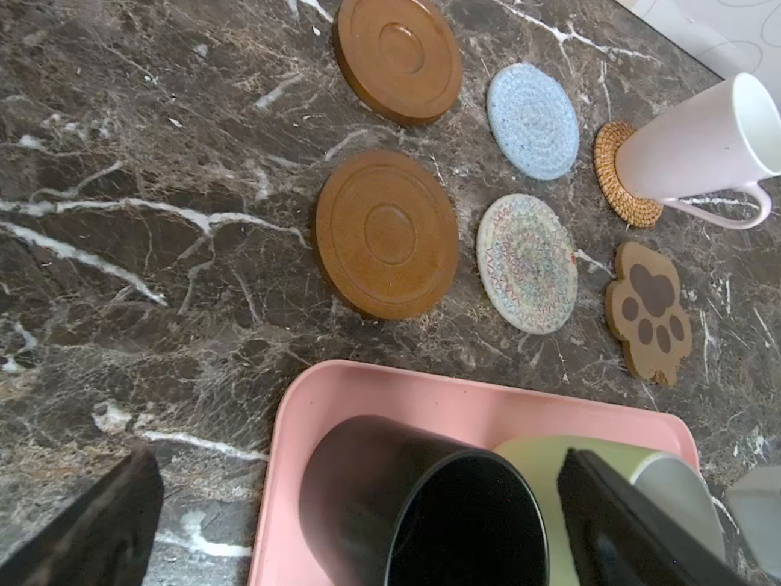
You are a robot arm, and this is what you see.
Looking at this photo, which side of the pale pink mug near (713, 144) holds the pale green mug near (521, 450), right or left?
left

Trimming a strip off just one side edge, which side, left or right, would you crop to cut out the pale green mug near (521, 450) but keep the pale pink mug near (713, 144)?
left

